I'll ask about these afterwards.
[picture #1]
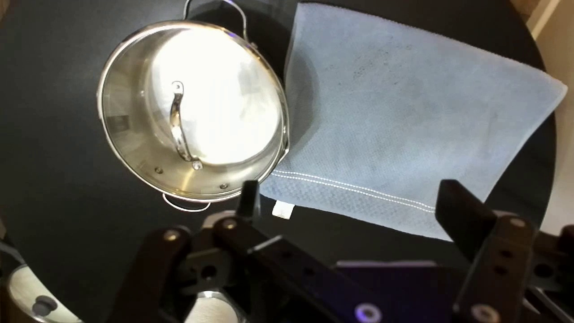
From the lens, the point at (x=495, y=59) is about 50 centimetres away.
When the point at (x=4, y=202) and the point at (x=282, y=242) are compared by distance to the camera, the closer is the point at (x=282, y=242).
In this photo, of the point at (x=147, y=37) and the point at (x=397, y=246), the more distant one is the point at (x=397, y=246).
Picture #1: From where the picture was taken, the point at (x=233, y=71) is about 51 centimetres away.
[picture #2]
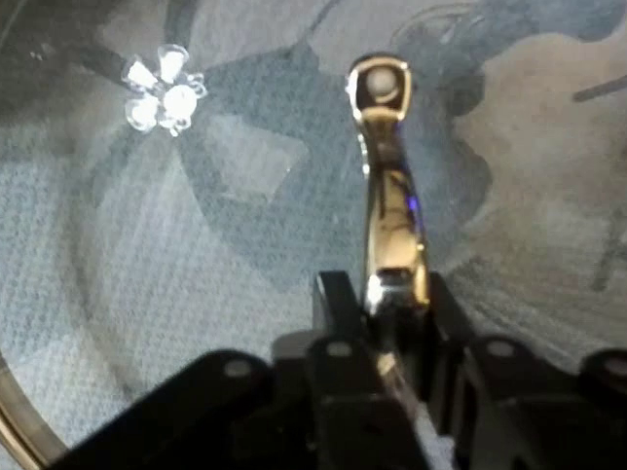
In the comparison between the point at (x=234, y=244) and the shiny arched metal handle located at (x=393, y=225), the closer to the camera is the shiny arched metal handle located at (x=393, y=225).
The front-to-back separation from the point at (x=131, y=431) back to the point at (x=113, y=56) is 13 centimetres.
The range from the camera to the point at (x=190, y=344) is 27 centimetres.
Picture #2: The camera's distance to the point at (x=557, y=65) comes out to 24 centimetres.
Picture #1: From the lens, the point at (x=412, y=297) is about 9 centimetres away.
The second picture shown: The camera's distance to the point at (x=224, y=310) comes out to 27 centimetres.
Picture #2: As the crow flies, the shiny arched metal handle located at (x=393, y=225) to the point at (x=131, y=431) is 8 centimetres.
